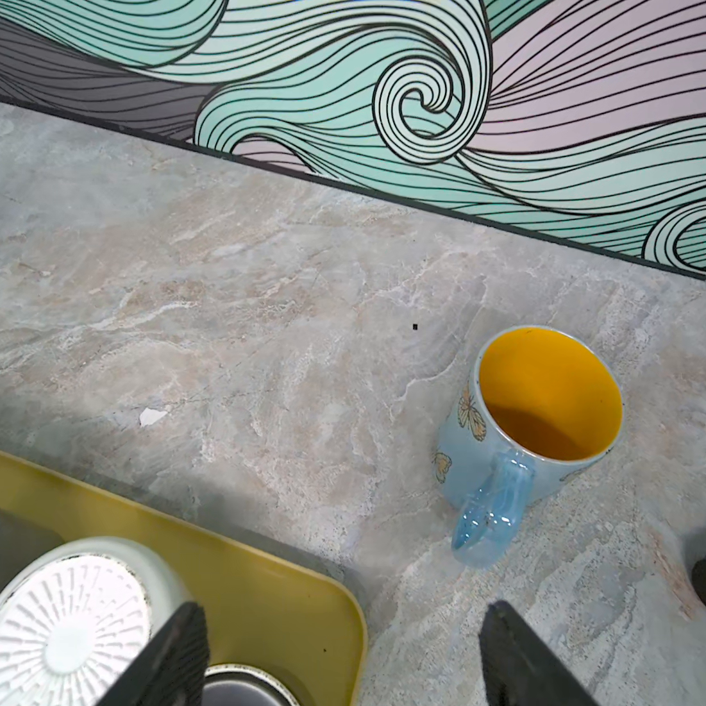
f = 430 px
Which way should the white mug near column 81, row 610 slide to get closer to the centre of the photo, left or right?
right
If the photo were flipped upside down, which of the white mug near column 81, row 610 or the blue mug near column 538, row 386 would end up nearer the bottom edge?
the blue mug
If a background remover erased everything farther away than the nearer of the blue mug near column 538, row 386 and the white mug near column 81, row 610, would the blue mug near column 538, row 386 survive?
no
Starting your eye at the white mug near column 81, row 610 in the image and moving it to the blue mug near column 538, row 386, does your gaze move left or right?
right
